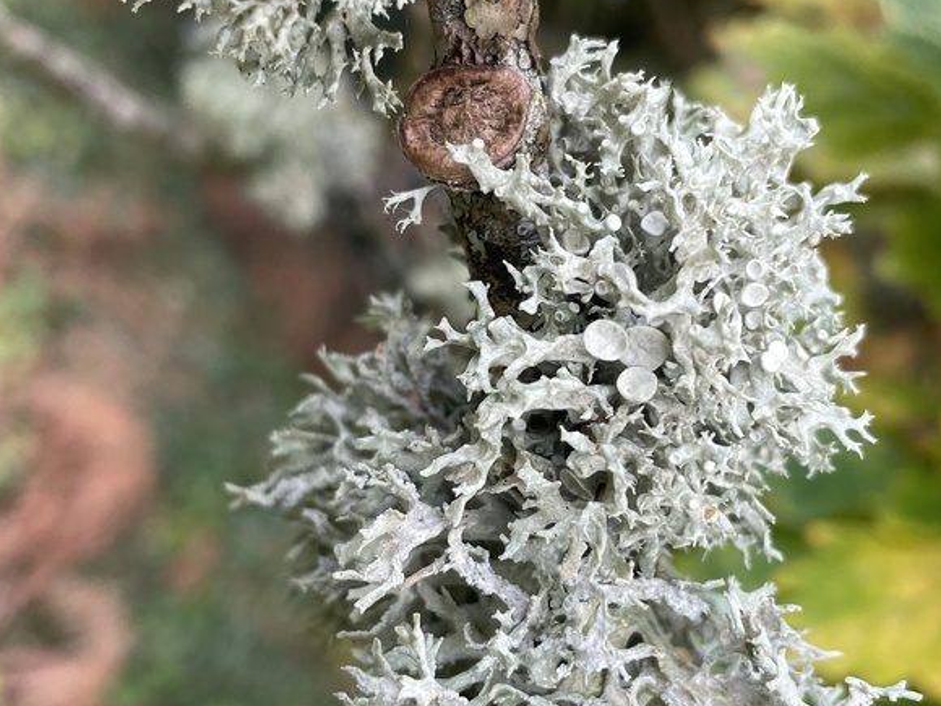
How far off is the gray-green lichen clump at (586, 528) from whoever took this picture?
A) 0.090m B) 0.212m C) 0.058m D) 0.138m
D) 0.138m
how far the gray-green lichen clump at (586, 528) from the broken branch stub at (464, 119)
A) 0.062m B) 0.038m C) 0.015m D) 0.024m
B) 0.038m
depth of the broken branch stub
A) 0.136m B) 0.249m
A) 0.136m
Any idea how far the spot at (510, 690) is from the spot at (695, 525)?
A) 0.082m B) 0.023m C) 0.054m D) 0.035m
B) 0.023m
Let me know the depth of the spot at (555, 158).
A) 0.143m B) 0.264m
A) 0.143m
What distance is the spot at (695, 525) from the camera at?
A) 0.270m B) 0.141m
B) 0.141m
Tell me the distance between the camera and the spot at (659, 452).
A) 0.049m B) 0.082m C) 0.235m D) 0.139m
D) 0.139m
